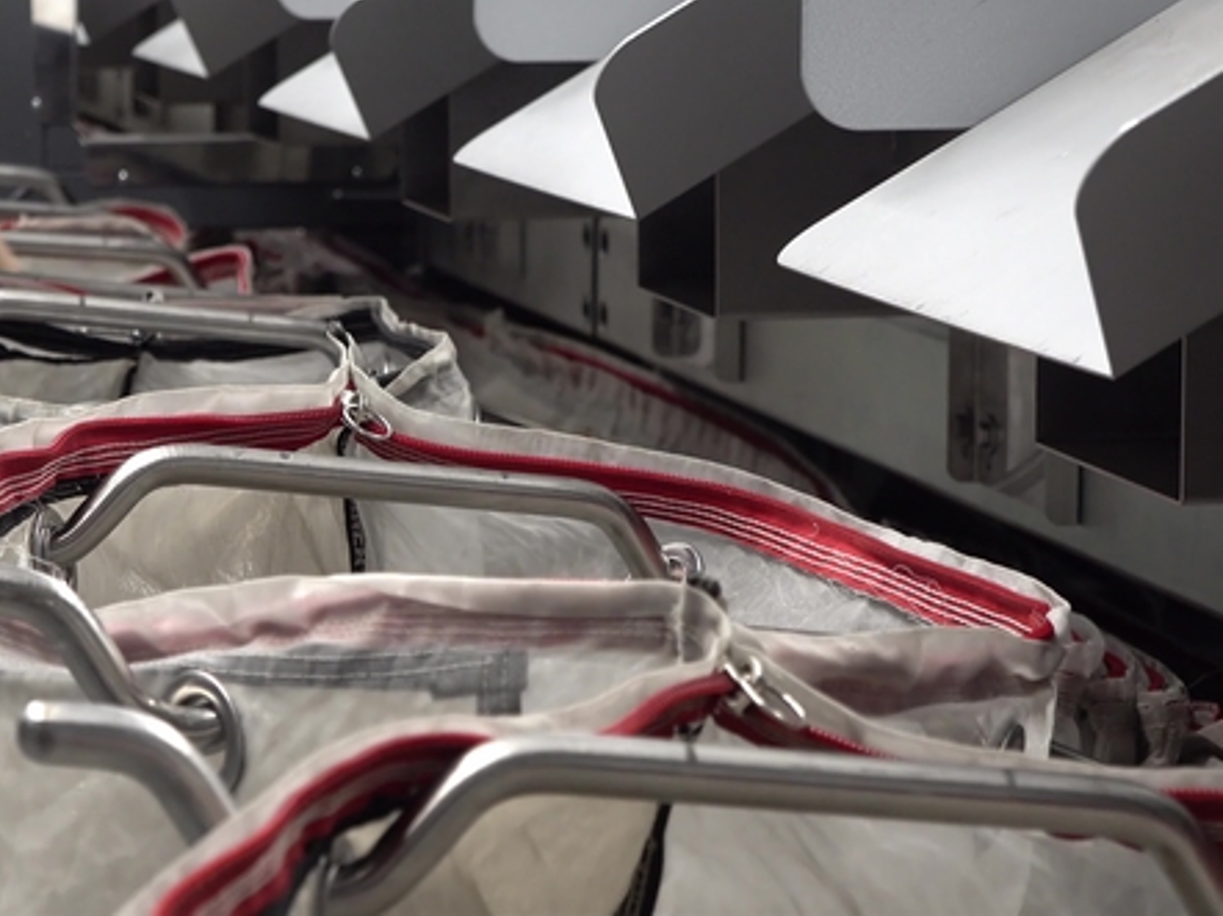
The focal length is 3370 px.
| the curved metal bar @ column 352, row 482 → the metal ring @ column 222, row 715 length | 0.2 m |
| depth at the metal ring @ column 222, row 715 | 1.5 m |
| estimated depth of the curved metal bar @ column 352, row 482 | 1.7 m |
